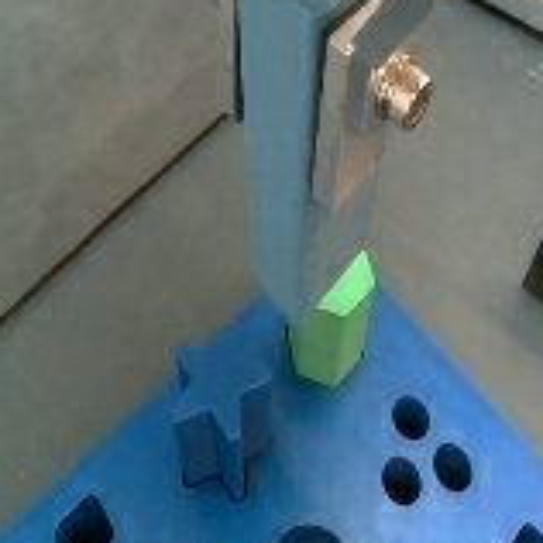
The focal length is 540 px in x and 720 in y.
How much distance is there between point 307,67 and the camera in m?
0.121

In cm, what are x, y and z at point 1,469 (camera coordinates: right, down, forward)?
(-15.8, 8.7, 31.5)

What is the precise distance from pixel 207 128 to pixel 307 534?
0.279m

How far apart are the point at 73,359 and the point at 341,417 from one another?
7.10 inches

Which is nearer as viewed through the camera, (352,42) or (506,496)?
(352,42)

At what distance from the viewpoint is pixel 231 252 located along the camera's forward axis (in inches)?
15.47

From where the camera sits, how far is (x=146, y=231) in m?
0.402

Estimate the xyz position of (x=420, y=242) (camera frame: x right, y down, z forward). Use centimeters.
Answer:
(11.0, -1.7, 39.9)

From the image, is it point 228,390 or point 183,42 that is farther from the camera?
point 183,42

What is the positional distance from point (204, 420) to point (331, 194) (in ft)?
0.368

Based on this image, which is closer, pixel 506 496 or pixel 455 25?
pixel 506 496

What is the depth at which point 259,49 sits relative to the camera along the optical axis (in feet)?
0.432

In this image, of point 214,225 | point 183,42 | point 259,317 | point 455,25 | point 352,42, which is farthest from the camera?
point 455,25

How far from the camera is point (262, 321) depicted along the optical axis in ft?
1.000

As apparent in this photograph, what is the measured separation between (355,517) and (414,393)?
2.37 inches

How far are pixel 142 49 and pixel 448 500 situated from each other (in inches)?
12.54

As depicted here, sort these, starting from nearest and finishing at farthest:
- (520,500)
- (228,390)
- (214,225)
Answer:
(228,390)
(520,500)
(214,225)

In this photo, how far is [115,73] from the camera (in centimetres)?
39.9

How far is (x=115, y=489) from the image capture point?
0.852ft

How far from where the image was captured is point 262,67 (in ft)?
0.440

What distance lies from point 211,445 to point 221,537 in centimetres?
3.4

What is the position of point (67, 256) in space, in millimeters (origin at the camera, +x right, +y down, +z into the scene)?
(-149, -9, 389)

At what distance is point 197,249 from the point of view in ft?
1.294
